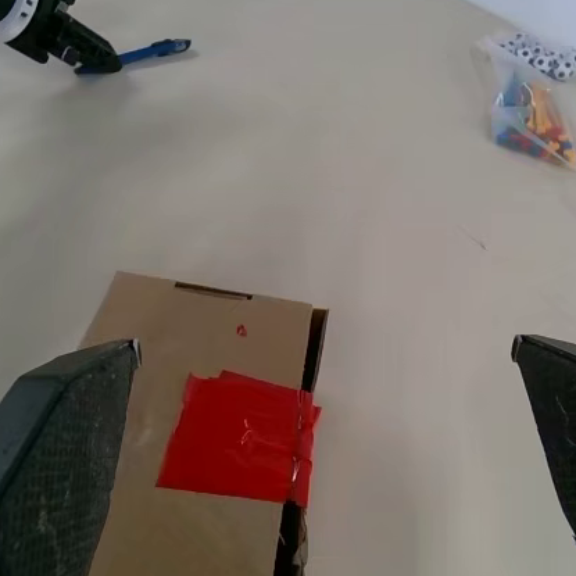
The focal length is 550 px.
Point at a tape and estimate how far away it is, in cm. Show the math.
Location: (236, 436)
Edges: (176, 426), (311, 446)
Span in pixels = sqrt((311 - 176)**2 + (446 - 426)**2) = 136 px
Real span ~ 4.8 cm
Depth = focal length * real span / span in pixels = 550 * 4.8 / 136 = 19.4 cm
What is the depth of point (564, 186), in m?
0.454
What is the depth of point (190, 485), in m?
0.181
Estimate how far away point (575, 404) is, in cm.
8.2
